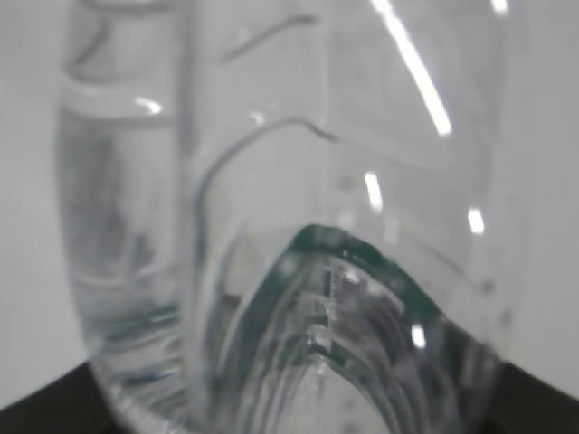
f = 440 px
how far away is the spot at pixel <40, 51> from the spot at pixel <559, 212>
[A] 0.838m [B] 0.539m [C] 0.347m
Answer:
C
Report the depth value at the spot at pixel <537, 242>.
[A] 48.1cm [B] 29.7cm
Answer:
B
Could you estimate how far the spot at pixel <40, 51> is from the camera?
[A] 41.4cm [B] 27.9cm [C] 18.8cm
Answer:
B
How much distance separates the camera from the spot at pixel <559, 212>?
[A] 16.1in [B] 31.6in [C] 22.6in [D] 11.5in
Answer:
D
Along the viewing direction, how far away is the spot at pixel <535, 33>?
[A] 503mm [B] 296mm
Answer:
B
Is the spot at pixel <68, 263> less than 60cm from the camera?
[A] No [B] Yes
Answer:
B
